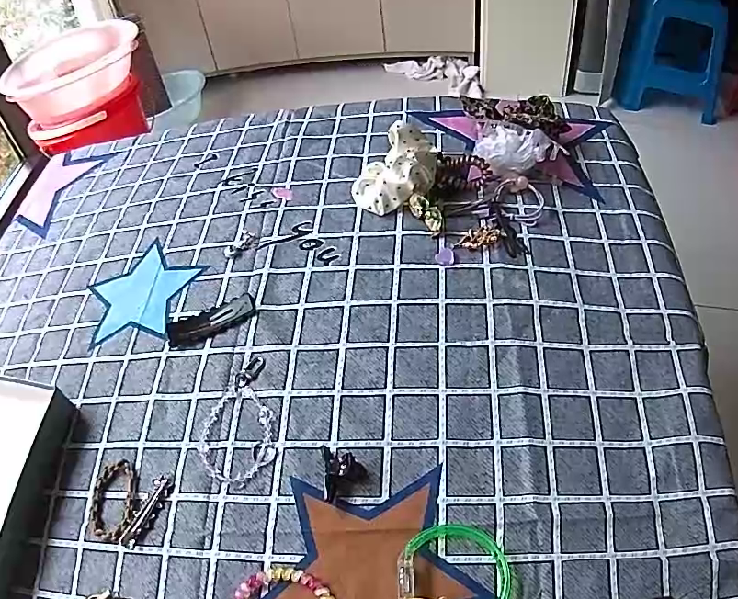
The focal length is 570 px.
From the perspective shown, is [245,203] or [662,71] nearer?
[245,203]

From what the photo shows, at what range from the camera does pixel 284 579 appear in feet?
1.109

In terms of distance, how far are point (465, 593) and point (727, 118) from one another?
1.975 metres

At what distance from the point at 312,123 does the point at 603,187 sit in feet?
1.133

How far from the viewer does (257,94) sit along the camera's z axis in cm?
182.8

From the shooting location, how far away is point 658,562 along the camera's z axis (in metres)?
0.319

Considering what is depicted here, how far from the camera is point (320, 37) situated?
1.774m

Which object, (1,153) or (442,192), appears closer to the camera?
(442,192)

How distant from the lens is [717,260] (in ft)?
4.017

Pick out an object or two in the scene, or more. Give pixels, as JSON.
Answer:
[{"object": "green bangle", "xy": [470, 570]}]

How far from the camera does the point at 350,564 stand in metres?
0.344

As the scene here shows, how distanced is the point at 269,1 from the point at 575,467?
5.821 feet

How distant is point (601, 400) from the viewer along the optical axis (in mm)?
407

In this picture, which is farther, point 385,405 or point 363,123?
point 363,123

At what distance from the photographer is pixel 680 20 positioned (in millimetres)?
1427

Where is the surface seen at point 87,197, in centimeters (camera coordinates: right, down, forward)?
(-35.2, -14.7, 65.3)

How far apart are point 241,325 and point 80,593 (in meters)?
0.259

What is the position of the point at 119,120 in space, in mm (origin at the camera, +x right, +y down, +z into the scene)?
(-666, -522, 1392)
